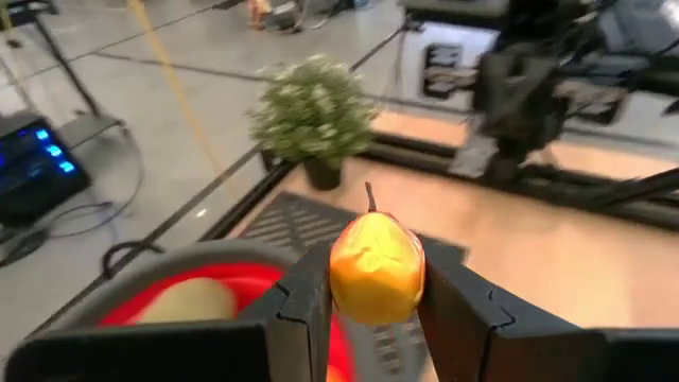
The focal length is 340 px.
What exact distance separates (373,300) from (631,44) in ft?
2.85

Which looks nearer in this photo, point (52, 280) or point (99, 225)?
point (52, 280)

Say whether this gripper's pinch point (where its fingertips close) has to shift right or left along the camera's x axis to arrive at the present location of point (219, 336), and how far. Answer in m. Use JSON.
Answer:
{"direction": "left", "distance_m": 0.023}

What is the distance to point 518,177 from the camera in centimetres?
54.6

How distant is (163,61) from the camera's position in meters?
3.63

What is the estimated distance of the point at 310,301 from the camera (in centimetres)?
6.8

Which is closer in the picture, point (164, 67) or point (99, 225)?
point (99, 225)

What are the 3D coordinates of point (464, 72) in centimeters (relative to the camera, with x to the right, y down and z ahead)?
(12.4, -12.4, 34.7)

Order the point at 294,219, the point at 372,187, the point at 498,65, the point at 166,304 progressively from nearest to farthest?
the point at 166,304 → the point at 498,65 → the point at 294,219 → the point at 372,187

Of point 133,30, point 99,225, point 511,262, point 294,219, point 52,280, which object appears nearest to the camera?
point 294,219

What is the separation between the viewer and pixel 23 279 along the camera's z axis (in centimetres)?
164.5

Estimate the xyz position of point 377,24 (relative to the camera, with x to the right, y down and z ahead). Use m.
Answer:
(0.384, -1.854, 3.734)

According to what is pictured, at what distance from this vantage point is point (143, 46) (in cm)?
387.5

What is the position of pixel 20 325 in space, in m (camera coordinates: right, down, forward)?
(-1.378, 0.559, 1.464)

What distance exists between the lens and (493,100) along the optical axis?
318 mm

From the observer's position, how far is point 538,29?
0.32m

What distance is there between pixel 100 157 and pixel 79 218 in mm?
605

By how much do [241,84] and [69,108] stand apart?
1.35 meters

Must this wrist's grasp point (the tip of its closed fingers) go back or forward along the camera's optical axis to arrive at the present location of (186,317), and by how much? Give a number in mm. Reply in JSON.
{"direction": "forward", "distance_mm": 74}

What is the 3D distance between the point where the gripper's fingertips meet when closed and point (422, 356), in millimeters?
176

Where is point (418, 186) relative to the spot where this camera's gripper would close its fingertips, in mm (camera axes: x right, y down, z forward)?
(122, -34, 482)

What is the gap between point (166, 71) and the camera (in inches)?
136.88

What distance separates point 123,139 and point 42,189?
66.6cm

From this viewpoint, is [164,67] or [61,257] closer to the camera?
[61,257]

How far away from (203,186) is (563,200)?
1.93 metres

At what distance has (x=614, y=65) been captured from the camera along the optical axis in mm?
290

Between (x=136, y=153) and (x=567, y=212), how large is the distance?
259.1 cm
